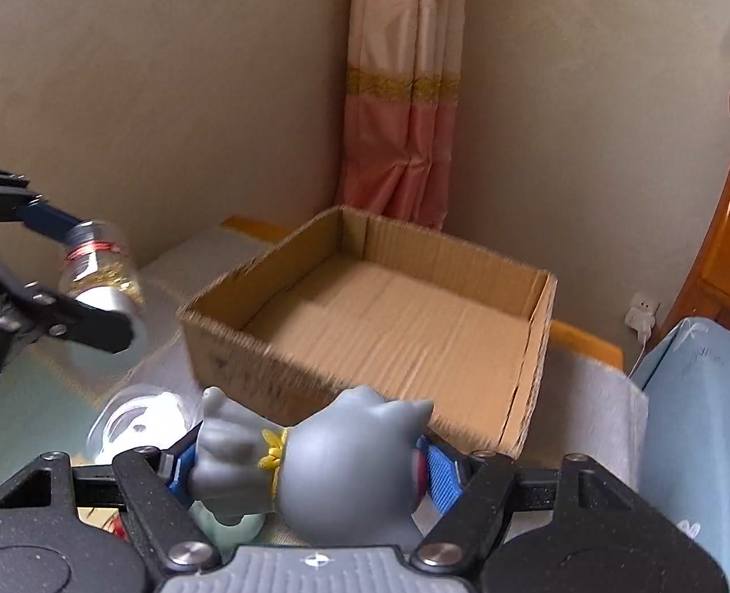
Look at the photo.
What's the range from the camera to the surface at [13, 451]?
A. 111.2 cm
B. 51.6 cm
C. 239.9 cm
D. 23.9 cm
D.
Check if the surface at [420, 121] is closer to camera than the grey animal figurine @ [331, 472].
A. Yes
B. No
B.
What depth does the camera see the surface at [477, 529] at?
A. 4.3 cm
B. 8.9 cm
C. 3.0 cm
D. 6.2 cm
D.
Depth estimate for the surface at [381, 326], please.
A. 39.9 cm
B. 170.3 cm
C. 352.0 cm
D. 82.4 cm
A.
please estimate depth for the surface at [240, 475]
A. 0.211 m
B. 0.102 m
B.
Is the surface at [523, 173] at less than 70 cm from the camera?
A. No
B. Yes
A.
